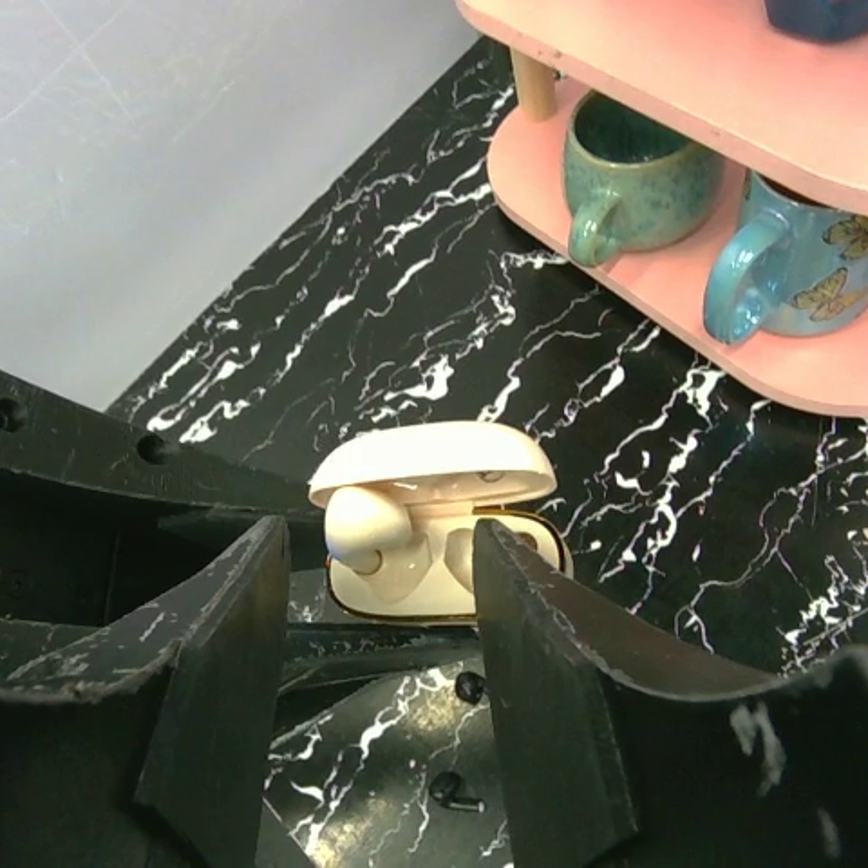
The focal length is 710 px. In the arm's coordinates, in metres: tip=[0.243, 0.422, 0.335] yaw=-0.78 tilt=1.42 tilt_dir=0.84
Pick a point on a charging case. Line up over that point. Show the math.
Charging case: at (454, 474)
Going straight down, the gripper lands at: (374, 533)
Error right in the picture ≈ 0.019 m
Error up in the picture ≈ 0.008 m
Picture right, in the arm's axes = (cos(yaw), sin(yaw)) = (cos(-0.78), sin(-0.78)) = (0.711, -0.703)
Picture up, in the arm's axes = (-sin(yaw), cos(yaw)) = (0.703, 0.711)
Move = error right × picture right + error up × picture up = 0.019 × (0.711, -0.703) + 0.008 × (0.703, 0.711) = (0.019, -0.008) m
Goal = tip + move = (0.243, 0.422) + (0.019, -0.008) = (0.262, 0.414) m
Distance to move = √(0.019² + (-0.008)²) = 0.021 m
Lined up before moving (within 0.02 m)? 0.021 ≥ 0.02, so no
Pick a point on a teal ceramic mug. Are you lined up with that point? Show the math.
Teal ceramic mug: at (642, 185)
Going straight down, the gripper lands at: (374, 533)
Error right in the picture ≈ 0.106 m
Error up in the picture ≈ 0.303 m
Picture right, in the arm's axes = (cos(yaw), sin(yaw)) = (cos(-0.78), sin(-0.78)) = (0.711, -0.703)
Picture up, in the arm's axes = (-sin(yaw), cos(yaw)) = (0.703, 0.711)
Move = error right × picture right + error up × picture up = 0.106 × (0.711, -0.703) + 0.303 × (0.703, 0.711) = (0.288, 0.141) m
Goal = tip + move = (0.243, 0.422) + (0.288, 0.141) = (0.531, 0.563) m
Distance to move = √(0.288² + 0.141²) = 0.321 m
Lined up (within 0.02 m)? 0.321 ≥ 0.02, so no
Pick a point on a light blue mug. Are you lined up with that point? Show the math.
Light blue mug: at (803, 263)
Going straight down, the gripper lands at: (374, 533)
Error right in the picture ≈ 0.174 m
Error up in the picture ≈ 0.217 m
Picture right, in the arm's axes = (cos(yaw), sin(yaw)) = (cos(-0.78), sin(-0.78)) = (0.711, -0.703)
Picture up, in the arm's axes = (-sin(yaw), cos(yaw)) = (0.703, 0.711)
Move = error right × picture right + error up × picture up = 0.174 × (0.711, -0.703) + 0.217 × (0.703, 0.711) = (0.276, 0.032) m
Goal = tip + move = (0.243, 0.422) + (0.276, 0.032) = (0.519, 0.454) m
Distance to move = √(0.276² + 0.032²) = 0.278 m
Lined up (within 0.02 m)? 0.278 ≥ 0.02, so no
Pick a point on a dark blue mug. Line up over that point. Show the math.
Dark blue mug: at (829, 26)
Going straight down, the gripper lands at: (374, 533)
Error right in the picture ≈ 0.182 m
Error up in the picture ≈ 0.263 m
Picture right, in the arm's axes = (cos(yaw), sin(yaw)) = (cos(-0.78), sin(-0.78)) = (0.711, -0.703)
Picture up, in the arm's axes = (-sin(yaw), cos(yaw)) = (0.703, 0.711)
Move = error right × picture right + error up × picture up = 0.182 × (0.711, -0.703) + 0.263 × (0.703, 0.711) = (0.314, 0.059) m
Goal = tip + move = (0.243, 0.422) + (0.314, 0.059) = (0.557, 0.481) m
Distance to move = √(0.314² + 0.059²) = 0.319 m
Lined up before moving (within 0.02 m)? 0.319 ≥ 0.02, so no
